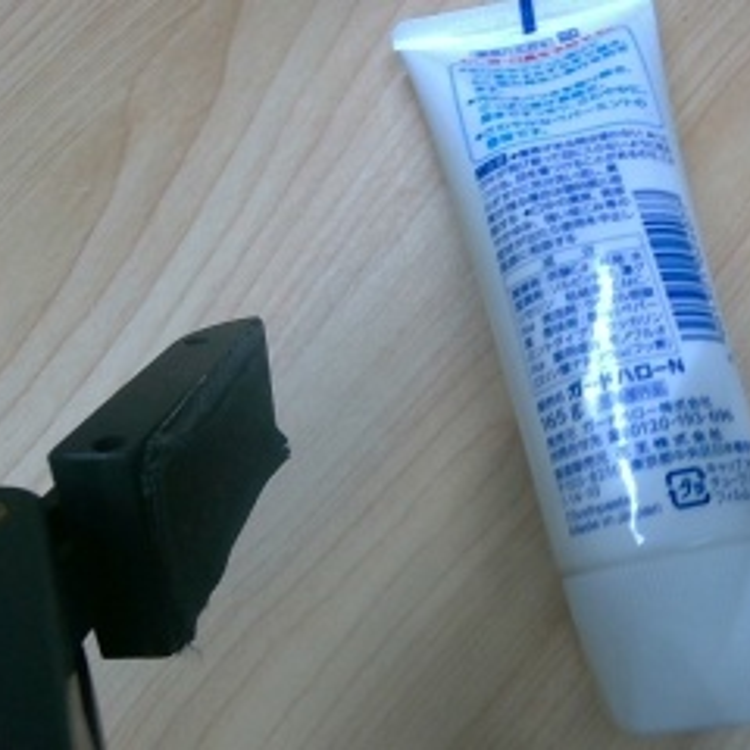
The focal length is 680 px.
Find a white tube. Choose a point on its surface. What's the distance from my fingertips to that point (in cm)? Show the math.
Where the fingertips would meet: pixel (535, 387), depth ≈ 11.2 cm
White tube: pixel (610, 360), depth ≈ 11.4 cm
Ahead = object depth - fingertip depth = 11.4 - 11.2 = 0.2 cm
Right of the fingertips ≈ 1.3 cm
Down from the fingertips ≈ -0.4 cm
Distance = sqrt(ahead^2 + right^2 + down^2) = sqrt(0.2^2 + 1.3^2 + (-0.4)^2) = 1.4 cm
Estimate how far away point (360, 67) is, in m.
0.17
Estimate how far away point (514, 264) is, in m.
0.13
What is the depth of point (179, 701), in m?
0.14
